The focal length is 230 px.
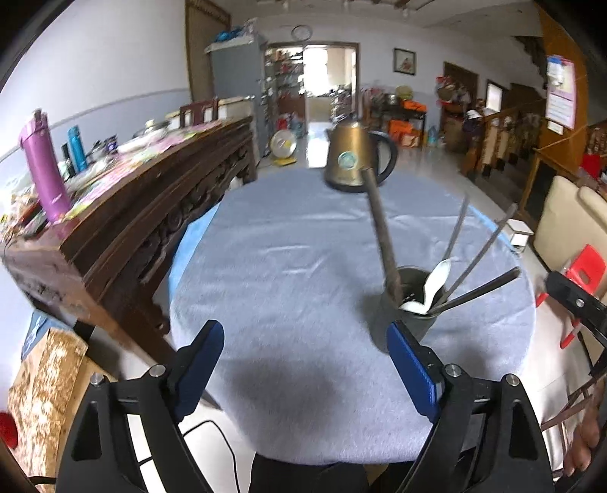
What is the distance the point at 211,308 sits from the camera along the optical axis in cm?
35.2

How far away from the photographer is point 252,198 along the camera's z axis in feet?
2.084

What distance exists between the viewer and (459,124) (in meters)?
3.279

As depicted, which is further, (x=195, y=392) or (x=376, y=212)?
(x=376, y=212)

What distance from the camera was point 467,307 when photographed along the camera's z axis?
329mm

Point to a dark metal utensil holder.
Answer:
[395,321]

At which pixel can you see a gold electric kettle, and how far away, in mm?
[351, 157], 587 mm

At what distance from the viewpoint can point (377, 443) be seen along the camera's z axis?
19.5 centimetres

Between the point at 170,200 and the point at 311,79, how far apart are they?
15.910 ft

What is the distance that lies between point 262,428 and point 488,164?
365.5 cm

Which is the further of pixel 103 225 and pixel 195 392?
pixel 103 225

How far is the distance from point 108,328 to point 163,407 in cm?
39.6

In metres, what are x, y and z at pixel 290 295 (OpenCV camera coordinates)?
(-0.019, 0.057, 0.371)

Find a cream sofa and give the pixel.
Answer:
(565, 224)

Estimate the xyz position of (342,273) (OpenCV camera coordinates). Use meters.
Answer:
(0.070, 0.024, 0.407)

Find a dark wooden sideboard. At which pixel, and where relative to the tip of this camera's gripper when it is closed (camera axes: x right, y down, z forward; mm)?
[125,212], offset (-298, -115, 172)

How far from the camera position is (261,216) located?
0.560 meters

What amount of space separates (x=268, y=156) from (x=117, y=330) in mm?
3050

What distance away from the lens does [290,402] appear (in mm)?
243

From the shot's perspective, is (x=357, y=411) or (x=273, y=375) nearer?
(x=357, y=411)

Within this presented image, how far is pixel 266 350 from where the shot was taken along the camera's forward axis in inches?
11.79
